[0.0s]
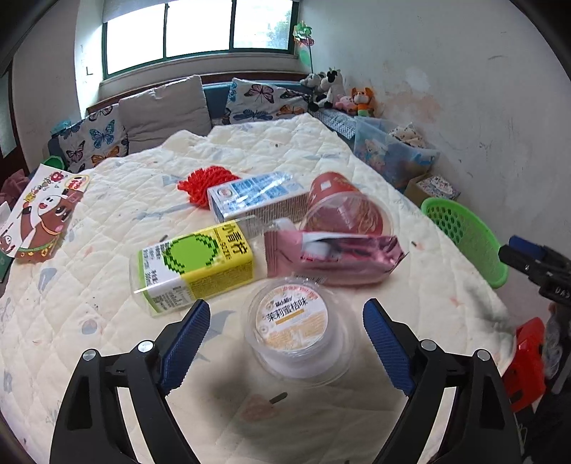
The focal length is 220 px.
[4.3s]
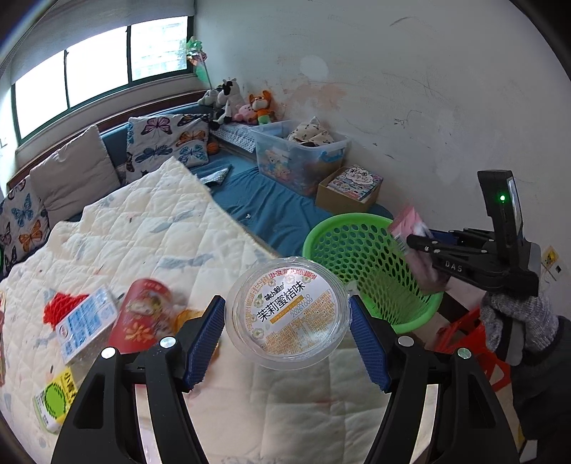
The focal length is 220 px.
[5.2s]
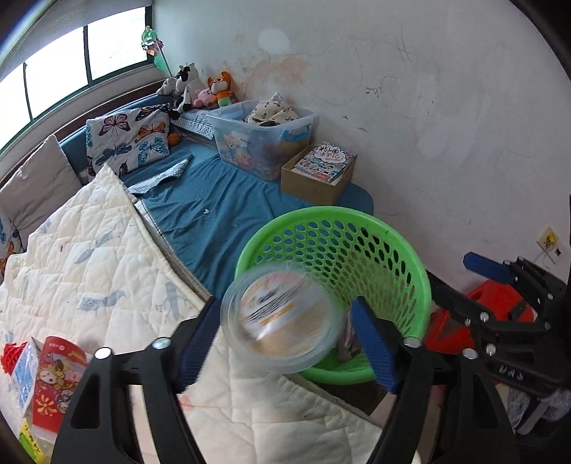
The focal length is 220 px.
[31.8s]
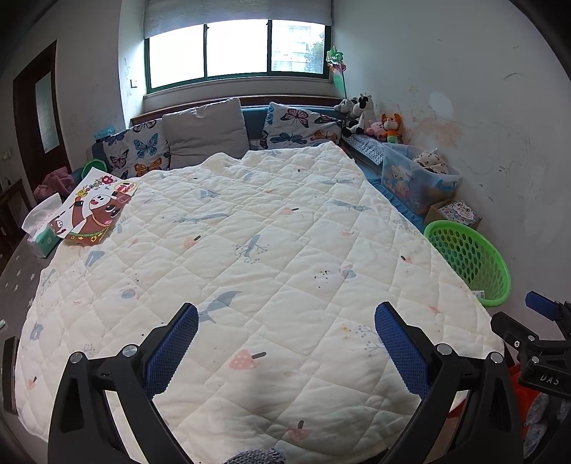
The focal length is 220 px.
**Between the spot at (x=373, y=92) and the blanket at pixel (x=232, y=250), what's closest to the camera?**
The blanket at pixel (x=232, y=250).

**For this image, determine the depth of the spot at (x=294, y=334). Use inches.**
8.7 in.

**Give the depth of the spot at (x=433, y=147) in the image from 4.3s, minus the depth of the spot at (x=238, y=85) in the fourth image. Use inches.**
-43.3 in.

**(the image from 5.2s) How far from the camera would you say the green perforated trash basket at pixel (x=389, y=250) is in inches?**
13.4 in.

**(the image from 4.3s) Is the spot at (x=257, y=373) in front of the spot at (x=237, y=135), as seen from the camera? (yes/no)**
Yes.

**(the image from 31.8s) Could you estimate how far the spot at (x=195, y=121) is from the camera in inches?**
50.3 in.

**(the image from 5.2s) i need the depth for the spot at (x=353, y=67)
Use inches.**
22.9 in.

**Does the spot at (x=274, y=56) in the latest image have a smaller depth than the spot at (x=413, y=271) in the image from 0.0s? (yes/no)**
No.

